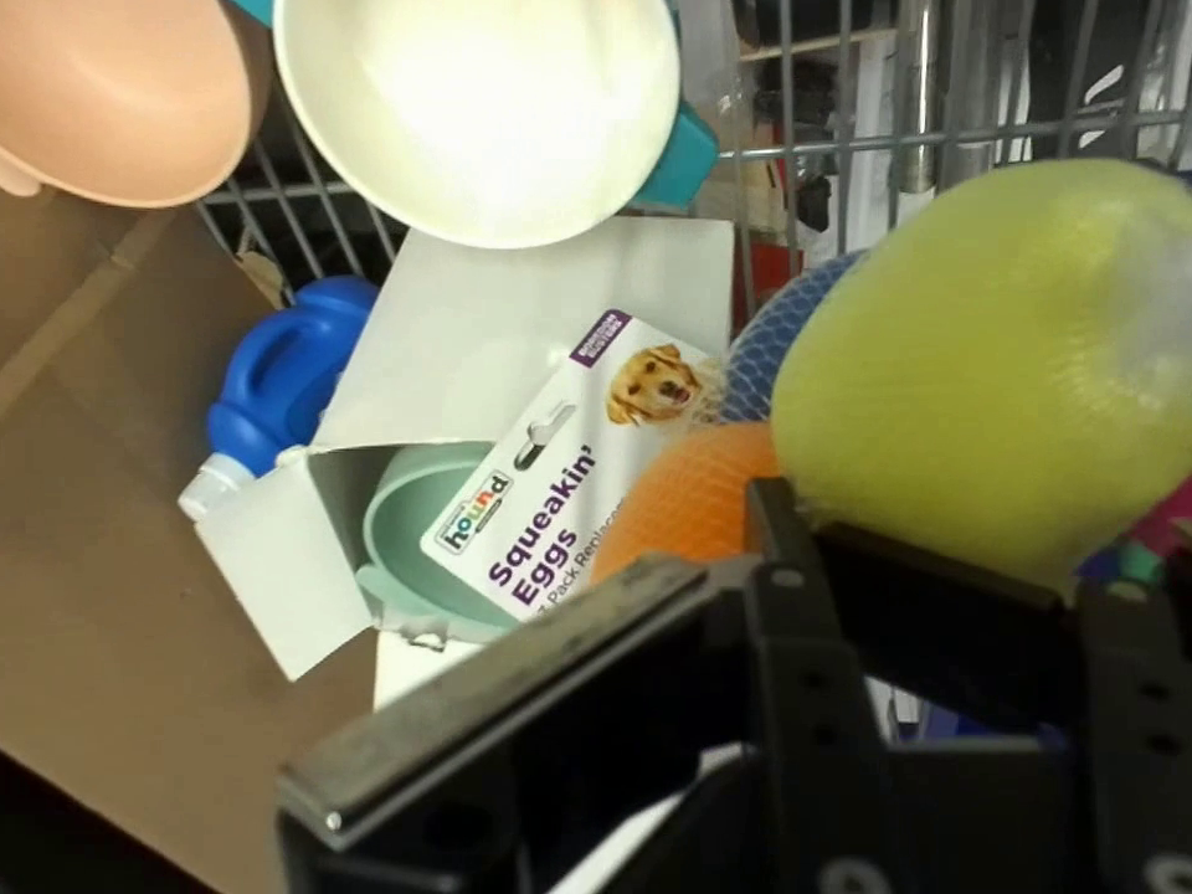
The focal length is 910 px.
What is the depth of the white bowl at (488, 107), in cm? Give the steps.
True size ≈ 12.0 cm
Edges: (303, 124), (672, 124)
Size in pixels = 672 - 303 = 369 px
Distance = focal length × true size / size in pixels = 910 × 12.0 / 369 = 29.6 cm
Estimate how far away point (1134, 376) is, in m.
0.13
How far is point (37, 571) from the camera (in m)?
0.33
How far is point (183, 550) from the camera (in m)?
0.38
